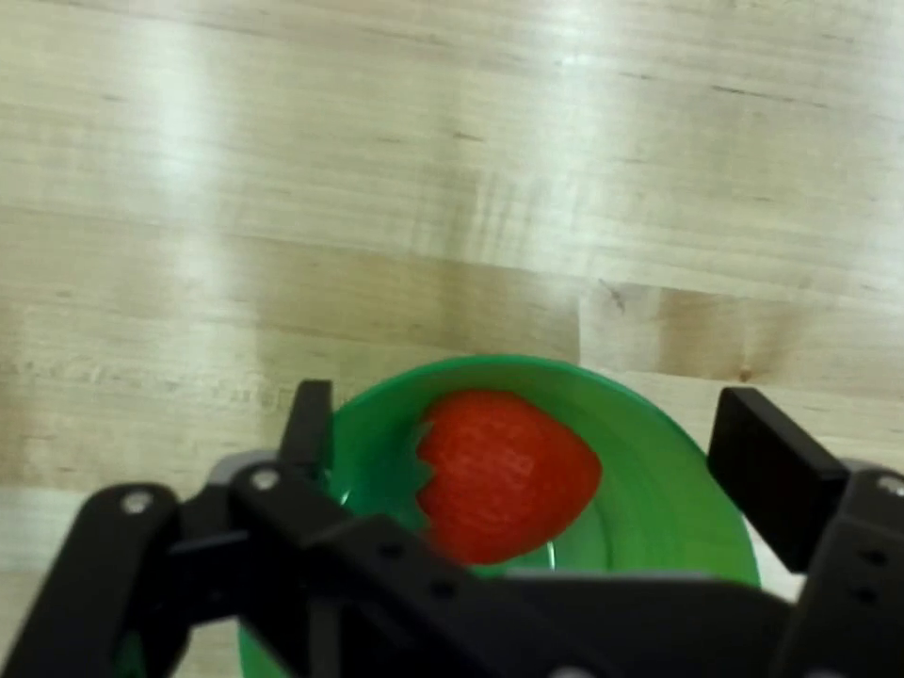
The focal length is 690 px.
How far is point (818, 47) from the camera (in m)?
0.20
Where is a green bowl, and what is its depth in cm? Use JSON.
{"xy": [661, 524], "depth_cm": 19.2}
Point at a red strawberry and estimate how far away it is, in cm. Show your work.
Location: (510, 488)
Edges: (432, 476), (600, 476)
Size in pixels = 600 - 432 = 168 px
Physical size ≈ 4.8 cm
Distance from the camera = focal length · physical size / size in pixels = 690 · 4.8 / 168 = 19.7 cm
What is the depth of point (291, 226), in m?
0.19
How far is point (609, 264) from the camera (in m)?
0.20
